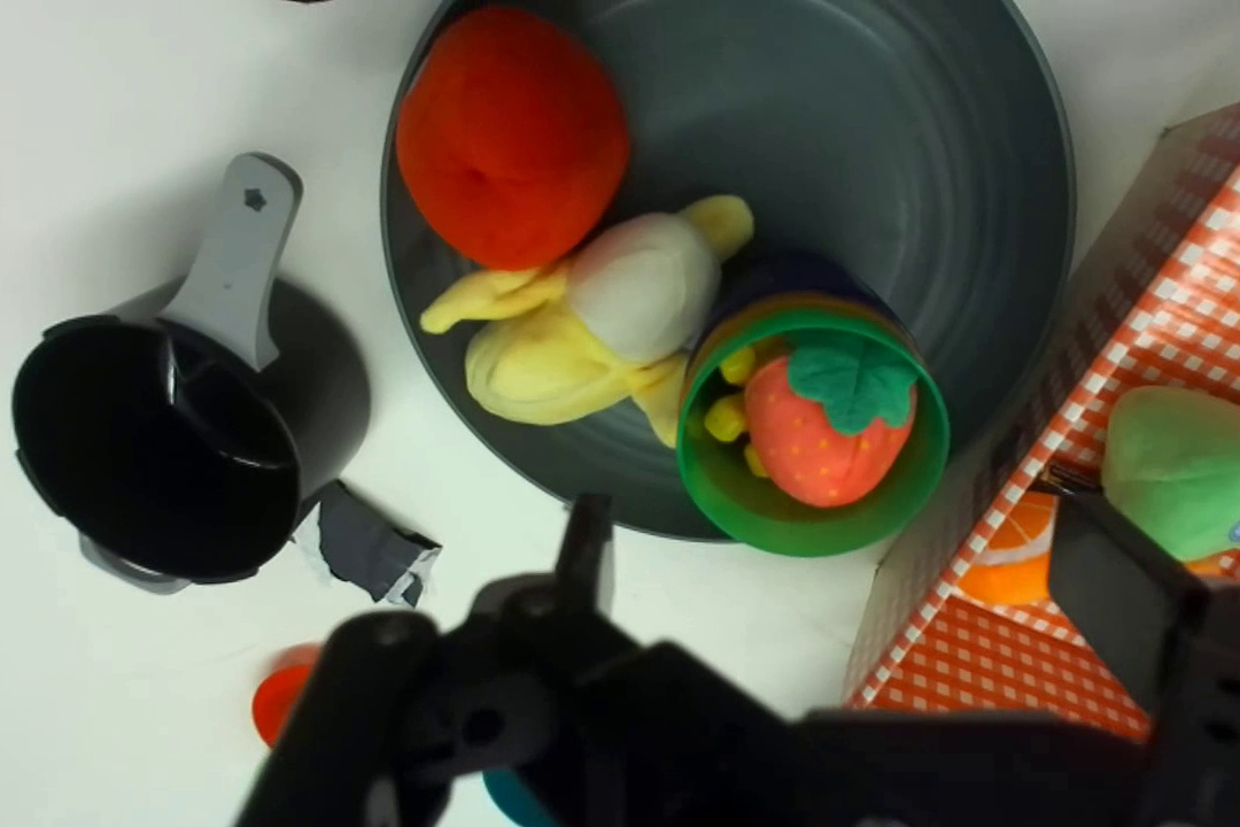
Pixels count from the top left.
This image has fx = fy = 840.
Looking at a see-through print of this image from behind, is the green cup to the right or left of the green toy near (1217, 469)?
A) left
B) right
B
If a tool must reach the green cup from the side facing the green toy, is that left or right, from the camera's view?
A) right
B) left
A
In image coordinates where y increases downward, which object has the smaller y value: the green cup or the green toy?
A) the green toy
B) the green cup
B
